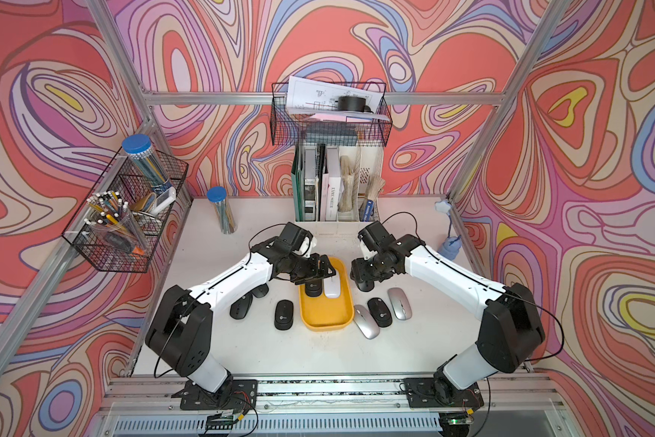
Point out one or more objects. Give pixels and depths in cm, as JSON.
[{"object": "green folder", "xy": [298, 175], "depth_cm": 88.3}, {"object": "clear pen holder cup", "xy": [110, 214], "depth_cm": 58.1}, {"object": "black tape roll", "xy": [345, 104], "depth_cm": 84.0}, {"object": "blue lid tube in basket", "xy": [139, 148], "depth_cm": 70.6}, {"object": "white papers in basket", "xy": [303, 94], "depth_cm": 86.9}]
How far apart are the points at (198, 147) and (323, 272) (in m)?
0.72
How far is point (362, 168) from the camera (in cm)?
114.5
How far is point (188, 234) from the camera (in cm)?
114.1
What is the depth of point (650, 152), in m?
0.54
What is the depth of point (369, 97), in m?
0.88
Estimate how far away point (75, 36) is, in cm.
67.0
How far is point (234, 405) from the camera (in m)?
0.73
